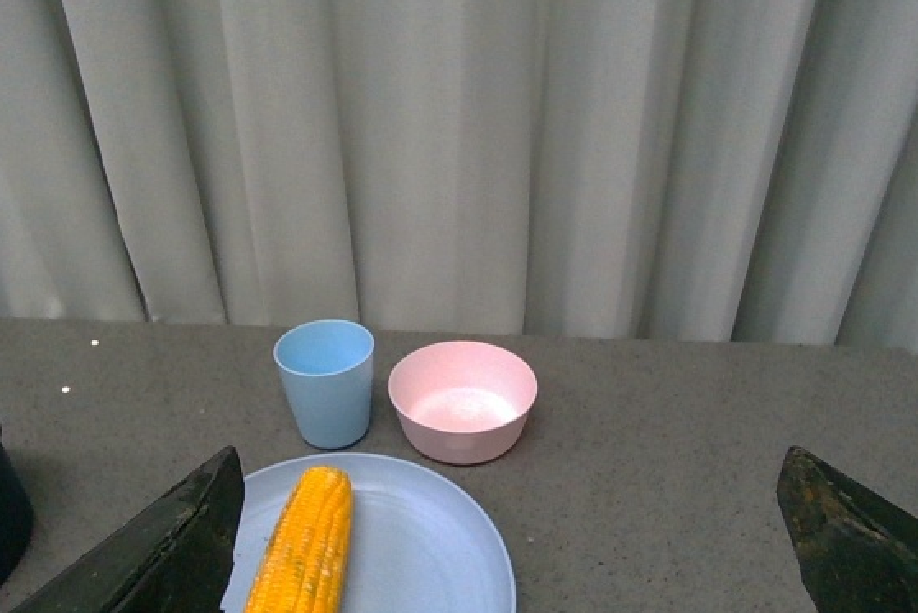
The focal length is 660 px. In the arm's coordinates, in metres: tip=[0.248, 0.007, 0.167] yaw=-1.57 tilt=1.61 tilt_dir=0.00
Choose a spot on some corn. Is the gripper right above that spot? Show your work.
Corn: at (296, 580)
Going straight down, the gripper lands: below the image
Offset right in the image ≈ -0.097 m
Offset up in the image ≈ 0.174 m
Image right, in the arm's axes = (cos(yaw), sin(yaw)) = (cos(-1.57), sin(-1.57)) = (0.001, -1.000)
Image up, in the arm's axes = (-sin(yaw), cos(yaw)) = (1.000, 0.001)
Move = offset right × image right + offset up × image up = -0.097 × (0.001, -1.000) + 0.174 × (1.000, 0.001) = (0.174, 0.097) m
Goal = tip + move = (0.248, 0.007) + (0.174, 0.097) = (0.422, 0.104) m
Length of the move = √(0.174² + 0.097²) = 0.199 m
Lined up (within 0.02 m)? 0.199 ≥ 0.02, so no
